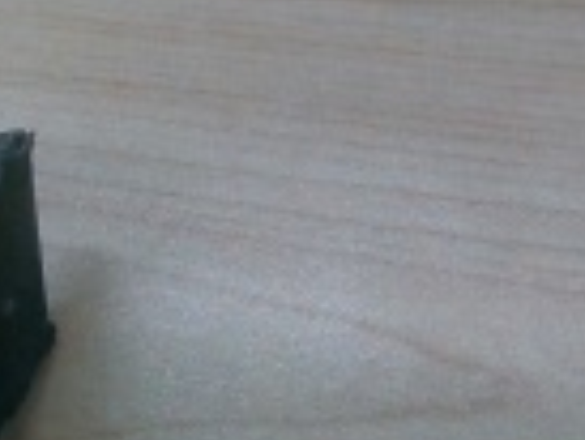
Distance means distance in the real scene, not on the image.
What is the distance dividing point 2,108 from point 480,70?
60mm

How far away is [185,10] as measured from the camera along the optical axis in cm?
12.1

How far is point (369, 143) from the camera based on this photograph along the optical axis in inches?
4.42

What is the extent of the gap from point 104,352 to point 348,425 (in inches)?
1.08

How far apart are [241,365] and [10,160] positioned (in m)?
0.034

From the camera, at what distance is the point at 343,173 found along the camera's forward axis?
111mm

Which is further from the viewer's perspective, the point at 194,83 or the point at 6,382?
the point at 194,83

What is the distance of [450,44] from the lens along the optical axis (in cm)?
11.7

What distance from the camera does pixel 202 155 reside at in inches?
4.42

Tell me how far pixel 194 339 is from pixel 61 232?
2.1 cm

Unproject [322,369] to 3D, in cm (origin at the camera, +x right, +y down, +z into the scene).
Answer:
(0.3, 1.6, 10.2)

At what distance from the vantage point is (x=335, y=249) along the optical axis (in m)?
0.107

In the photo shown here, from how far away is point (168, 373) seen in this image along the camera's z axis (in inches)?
4.02

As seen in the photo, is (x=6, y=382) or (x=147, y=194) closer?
(x=6, y=382)

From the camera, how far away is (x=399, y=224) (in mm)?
108

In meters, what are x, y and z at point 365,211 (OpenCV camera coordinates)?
(0.009, -0.001, 0.109)

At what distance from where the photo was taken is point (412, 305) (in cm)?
10.4

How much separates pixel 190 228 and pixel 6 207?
1.15 inches

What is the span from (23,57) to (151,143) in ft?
0.070

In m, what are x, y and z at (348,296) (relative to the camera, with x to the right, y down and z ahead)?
(0.006, 0.008, 0.105)
